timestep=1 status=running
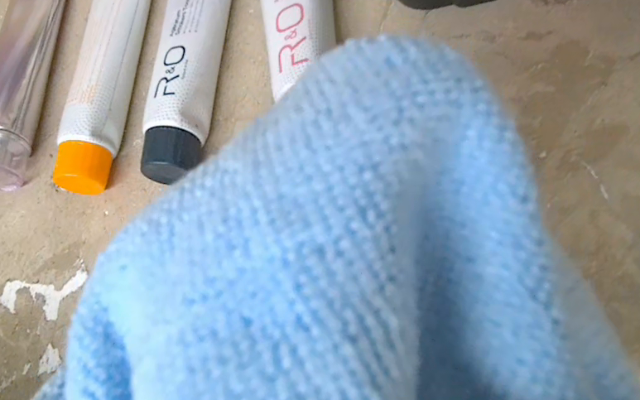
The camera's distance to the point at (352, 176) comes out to 7 cm.
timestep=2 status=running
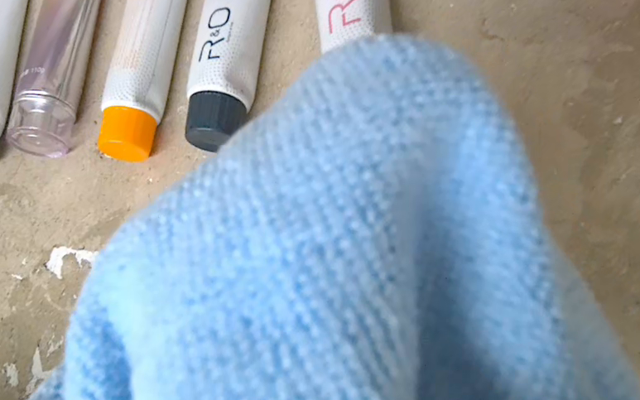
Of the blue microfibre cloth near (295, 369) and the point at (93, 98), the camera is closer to the blue microfibre cloth near (295, 369).
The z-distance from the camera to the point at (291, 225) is 7 cm.
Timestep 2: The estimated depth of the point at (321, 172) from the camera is 7 cm.
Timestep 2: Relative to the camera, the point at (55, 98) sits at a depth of 31 cm.
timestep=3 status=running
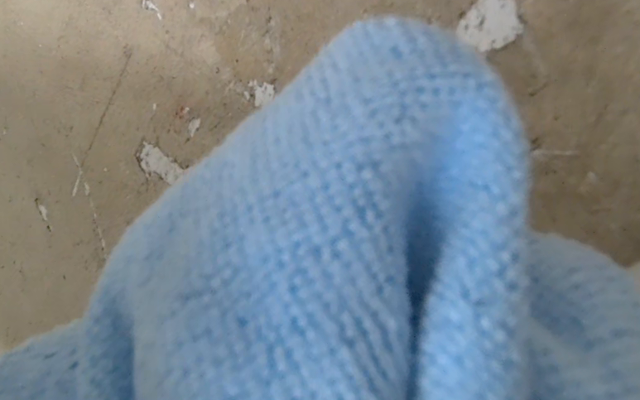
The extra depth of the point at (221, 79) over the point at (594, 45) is 5 cm.
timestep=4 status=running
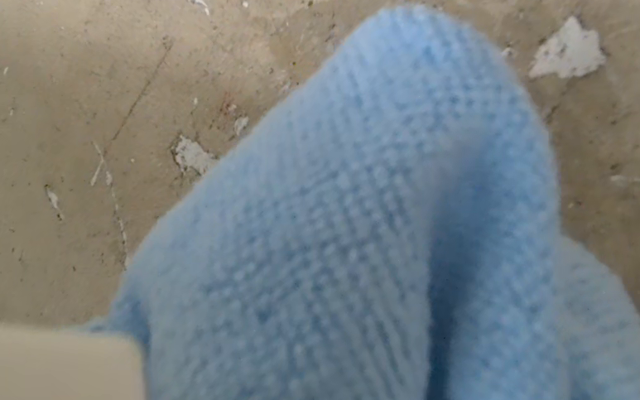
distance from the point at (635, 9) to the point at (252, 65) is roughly 10 cm
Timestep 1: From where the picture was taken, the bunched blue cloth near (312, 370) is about 6 cm away.
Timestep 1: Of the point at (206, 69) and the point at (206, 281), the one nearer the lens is the point at (206, 281).
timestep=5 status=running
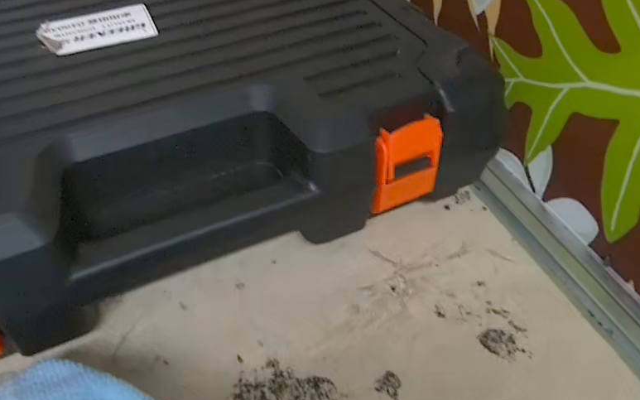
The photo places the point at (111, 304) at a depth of 28 cm.
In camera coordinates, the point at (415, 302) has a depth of 29 cm.
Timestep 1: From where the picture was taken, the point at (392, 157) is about 7 cm away.
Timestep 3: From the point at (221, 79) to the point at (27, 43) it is 12 cm.
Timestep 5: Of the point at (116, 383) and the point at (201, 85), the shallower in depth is the point at (116, 383).
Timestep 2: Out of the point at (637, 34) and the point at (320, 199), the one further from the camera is the point at (637, 34).
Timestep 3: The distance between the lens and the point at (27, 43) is 23 cm.
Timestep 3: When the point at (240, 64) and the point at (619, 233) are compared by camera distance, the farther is the point at (240, 64).
